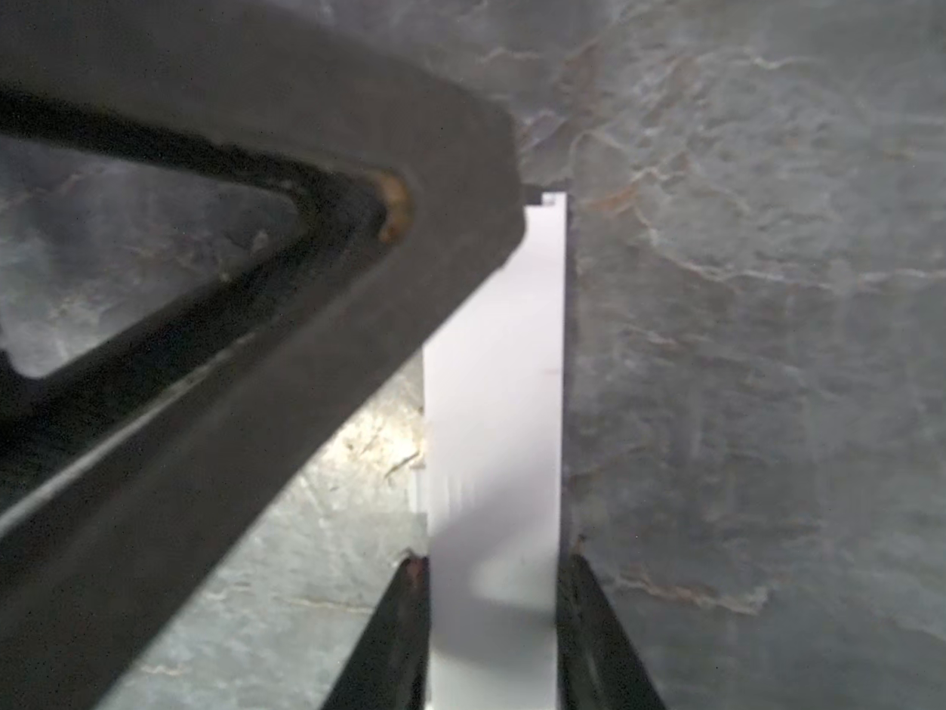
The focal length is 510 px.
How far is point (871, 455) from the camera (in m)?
0.09
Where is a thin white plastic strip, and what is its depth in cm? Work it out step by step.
Pixel: (496, 353)
Opposite edges: (426, 465), (559, 468)
Span in pixels = sqrt((559 - 426)**2 + (468 - 465)**2) = 133 px
True span ~ 2.4 cm
Depth = focal length * true span / span in pixels = 510 * 2.4 / 133 = 9.2 cm
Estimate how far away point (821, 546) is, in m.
0.09
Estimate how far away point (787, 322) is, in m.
0.09
